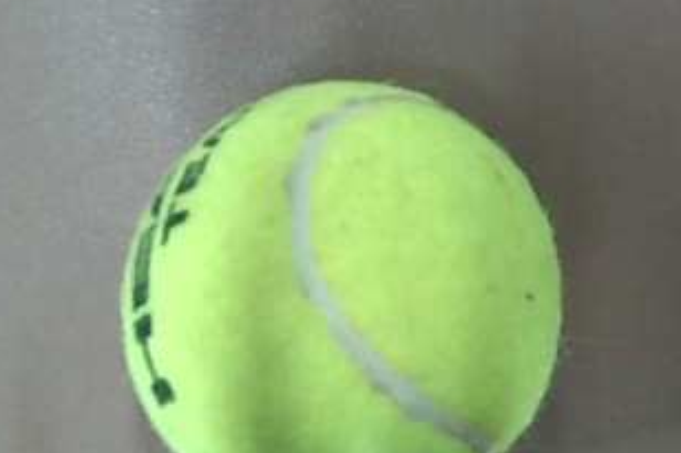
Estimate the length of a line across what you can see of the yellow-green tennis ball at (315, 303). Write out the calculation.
Actual size ≈ 6.0 cm
Edge pixels: (122, 303), (560, 303)
Size in the image = 560 - 122 = 438 px
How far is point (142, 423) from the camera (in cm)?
16.3
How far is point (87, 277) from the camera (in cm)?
15.9
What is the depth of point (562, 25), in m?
0.158
